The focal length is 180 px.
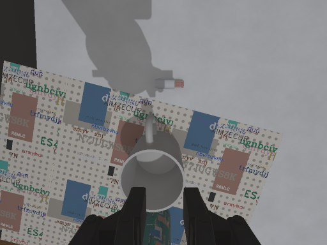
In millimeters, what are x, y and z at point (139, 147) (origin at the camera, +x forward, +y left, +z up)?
(243, 32, -33)

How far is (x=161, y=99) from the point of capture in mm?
322

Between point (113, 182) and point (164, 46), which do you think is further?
point (113, 182)

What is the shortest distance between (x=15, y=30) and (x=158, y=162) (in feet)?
2.213

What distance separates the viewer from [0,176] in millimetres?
356

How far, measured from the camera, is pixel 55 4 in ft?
0.990

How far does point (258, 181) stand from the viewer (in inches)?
13.40

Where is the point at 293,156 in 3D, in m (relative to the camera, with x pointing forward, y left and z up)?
(0.331, -0.234, -0.061)

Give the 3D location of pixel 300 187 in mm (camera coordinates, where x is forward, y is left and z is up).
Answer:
(340, -253, -119)

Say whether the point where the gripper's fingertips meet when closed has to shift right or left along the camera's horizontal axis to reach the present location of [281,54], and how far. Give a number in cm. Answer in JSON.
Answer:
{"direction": "right", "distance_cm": 19.2}

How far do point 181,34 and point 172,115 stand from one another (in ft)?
0.442

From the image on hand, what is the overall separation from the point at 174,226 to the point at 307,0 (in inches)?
17.68

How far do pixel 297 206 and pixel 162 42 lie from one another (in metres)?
0.386

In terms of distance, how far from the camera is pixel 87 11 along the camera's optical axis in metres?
0.302

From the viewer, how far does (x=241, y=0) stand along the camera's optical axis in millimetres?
292

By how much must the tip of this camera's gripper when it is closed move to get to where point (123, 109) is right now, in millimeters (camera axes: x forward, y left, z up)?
(214, 73, 71)

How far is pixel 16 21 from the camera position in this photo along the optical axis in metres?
0.614

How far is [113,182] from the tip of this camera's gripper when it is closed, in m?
0.265

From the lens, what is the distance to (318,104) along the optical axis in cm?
31.4

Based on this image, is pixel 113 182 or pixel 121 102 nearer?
pixel 121 102

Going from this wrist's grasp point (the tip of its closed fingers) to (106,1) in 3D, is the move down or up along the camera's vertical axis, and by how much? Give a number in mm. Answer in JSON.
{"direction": "up", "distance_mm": 245}

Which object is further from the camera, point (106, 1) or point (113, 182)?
point (113, 182)

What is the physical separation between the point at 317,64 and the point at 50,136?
47.8cm

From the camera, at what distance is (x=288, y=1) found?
28.9 centimetres

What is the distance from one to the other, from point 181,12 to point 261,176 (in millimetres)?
318
